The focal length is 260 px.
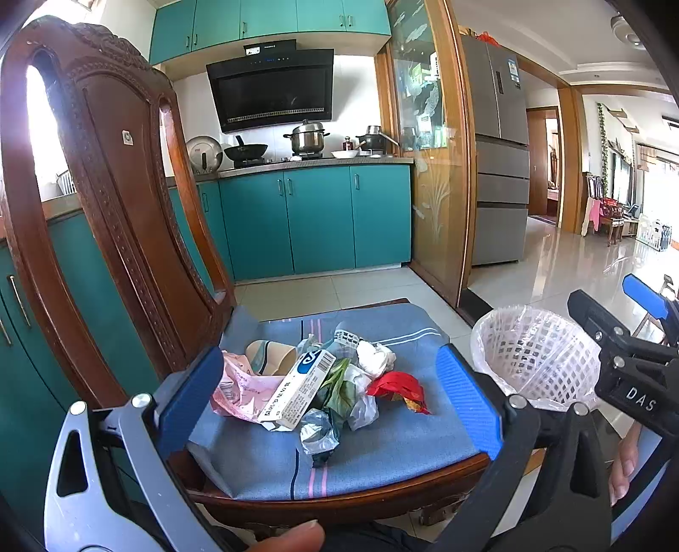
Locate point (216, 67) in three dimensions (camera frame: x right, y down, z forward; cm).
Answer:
(-78.9, -145.1, 128.0)

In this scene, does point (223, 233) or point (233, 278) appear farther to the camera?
point (233, 278)

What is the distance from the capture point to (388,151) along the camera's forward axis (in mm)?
1893

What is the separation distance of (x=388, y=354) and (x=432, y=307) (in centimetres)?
112.5

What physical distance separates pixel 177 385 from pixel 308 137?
6.180ft

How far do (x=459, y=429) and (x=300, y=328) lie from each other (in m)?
0.36

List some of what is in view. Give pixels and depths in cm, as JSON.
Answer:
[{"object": "blue chair cushion", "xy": [382, 459], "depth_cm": 24.8}, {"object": "pink wrapper", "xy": [240, 389], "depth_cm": 29.9}, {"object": "white box", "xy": [297, 393], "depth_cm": 28.4}, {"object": "red wrapper", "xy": [397, 389], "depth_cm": 30.2}, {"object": "grey fridge", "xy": [501, 170], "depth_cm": 150.8}]

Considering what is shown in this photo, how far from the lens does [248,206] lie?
158.6 cm

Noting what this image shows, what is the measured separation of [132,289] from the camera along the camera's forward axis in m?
0.23

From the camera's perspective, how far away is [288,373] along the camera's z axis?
1.112 feet

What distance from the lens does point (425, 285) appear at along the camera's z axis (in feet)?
5.32

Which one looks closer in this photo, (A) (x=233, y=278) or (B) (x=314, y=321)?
(B) (x=314, y=321)

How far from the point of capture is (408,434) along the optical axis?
0.910ft

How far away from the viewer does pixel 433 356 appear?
40.4cm

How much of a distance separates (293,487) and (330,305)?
50.18 inches

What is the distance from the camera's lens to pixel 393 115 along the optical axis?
1764 mm

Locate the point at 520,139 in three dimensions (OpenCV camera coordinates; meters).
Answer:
(1.497, -1.047, 1.427)

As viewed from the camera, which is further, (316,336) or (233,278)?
(233,278)
